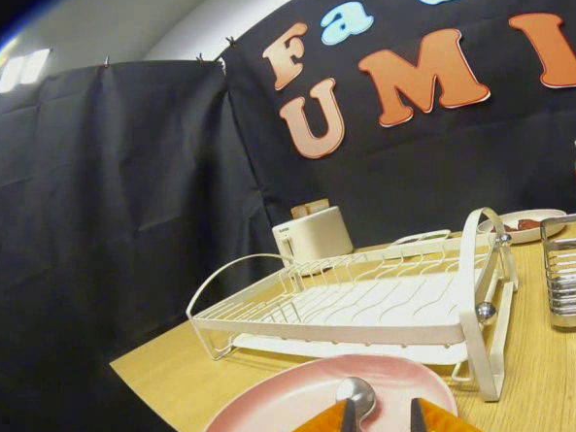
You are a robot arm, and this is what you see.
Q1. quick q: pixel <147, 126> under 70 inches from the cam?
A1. yes

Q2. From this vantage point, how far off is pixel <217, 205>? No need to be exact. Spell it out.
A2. forty-eight inches

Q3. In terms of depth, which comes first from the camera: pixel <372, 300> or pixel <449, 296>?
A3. pixel <449, 296>

